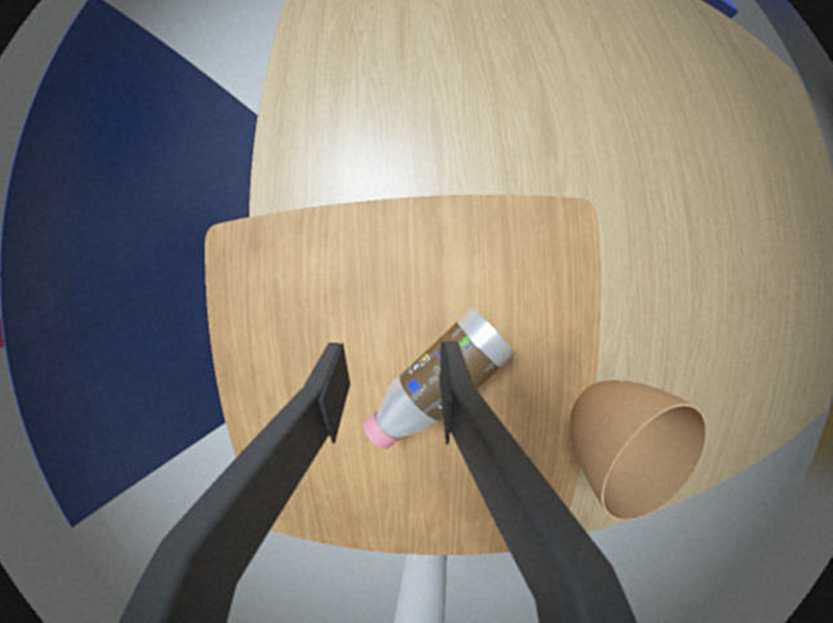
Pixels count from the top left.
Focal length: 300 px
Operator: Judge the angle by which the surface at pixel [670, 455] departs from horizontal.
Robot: 86°
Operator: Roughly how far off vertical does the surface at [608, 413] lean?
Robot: 5°
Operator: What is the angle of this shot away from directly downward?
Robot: 8°
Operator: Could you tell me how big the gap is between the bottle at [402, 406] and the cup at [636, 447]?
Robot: 75 millimeters
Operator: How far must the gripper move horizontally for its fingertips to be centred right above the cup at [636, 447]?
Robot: 188 millimeters
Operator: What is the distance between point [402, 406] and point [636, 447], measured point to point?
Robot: 214 millimeters
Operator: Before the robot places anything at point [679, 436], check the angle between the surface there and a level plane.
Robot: 86°
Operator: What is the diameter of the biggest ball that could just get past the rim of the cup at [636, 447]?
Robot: 90 millimeters
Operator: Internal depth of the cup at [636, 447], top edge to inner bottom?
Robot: 94 millimeters
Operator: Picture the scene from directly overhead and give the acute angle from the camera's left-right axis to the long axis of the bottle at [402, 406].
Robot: 45°
